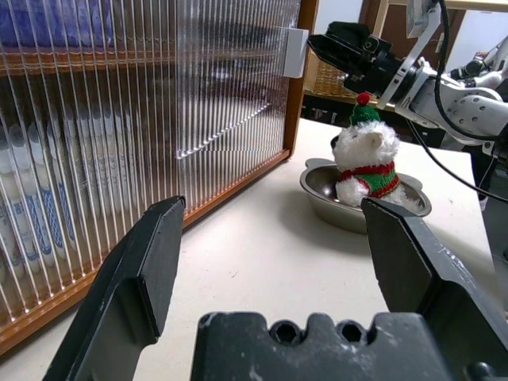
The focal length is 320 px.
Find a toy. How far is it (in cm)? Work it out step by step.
Position in the image: (366, 147)
Edge pixels: (339, 168), (397, 149)
Apparent span = sqrt((397 - 339)**2 + (168 - 149)**2) = 61 px
True span ~ 6.4 cm
Distance from the camera = focal length * true span / apparent span = 320 * 6.4 / 61 = 33.6 cm
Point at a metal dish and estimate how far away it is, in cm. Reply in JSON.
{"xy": [318, 180], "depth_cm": 38.7}
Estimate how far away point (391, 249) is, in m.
0.088
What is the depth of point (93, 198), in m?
0.216
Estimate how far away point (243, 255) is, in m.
0.285
